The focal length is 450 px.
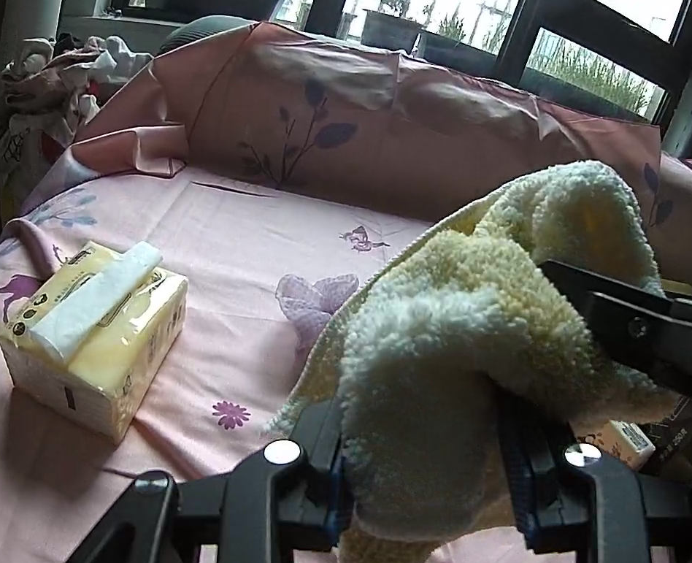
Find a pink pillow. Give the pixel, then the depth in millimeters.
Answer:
(366,120), 599 millimeters

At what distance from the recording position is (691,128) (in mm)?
1020

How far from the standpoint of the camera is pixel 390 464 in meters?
0.084

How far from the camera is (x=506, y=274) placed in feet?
0.313

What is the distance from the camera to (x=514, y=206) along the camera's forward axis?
0.123 meters

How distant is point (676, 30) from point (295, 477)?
1722 mm

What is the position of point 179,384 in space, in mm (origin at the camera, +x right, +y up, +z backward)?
(-116, -70, -287)

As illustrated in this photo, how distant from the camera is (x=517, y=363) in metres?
0.085

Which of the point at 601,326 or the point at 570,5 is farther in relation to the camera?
the point at 570,5

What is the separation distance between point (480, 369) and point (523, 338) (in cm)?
1.1

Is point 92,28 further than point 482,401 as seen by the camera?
Yes

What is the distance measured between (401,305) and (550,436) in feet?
0.141

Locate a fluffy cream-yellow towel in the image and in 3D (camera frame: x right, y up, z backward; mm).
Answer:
[477, 318], at (26, -8, -88)

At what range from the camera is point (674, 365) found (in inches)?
2.57

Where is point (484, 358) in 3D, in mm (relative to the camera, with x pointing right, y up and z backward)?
(28, -16, -87)

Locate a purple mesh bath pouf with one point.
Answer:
[313,301]

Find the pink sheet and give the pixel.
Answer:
(74, 508)

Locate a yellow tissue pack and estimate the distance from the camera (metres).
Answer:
[94, 328], 0.232 metres

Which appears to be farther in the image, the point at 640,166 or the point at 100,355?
the point at 640,166

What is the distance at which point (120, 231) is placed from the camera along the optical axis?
0.399 metres

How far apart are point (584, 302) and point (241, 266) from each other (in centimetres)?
35.7

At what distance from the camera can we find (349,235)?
51.3 cm
